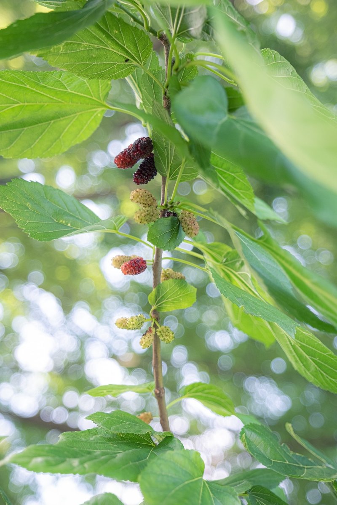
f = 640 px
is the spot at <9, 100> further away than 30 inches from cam No
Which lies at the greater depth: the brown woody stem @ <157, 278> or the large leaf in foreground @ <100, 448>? The brown woody stem
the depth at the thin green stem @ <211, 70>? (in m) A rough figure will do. Approximately 0.38 metres
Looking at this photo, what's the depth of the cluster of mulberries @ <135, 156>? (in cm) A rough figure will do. Approximately 42 centimetres
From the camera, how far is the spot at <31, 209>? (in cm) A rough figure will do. Approximately 46 centimetres
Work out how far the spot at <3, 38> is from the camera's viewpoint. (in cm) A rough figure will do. Approximately 33 centimetres
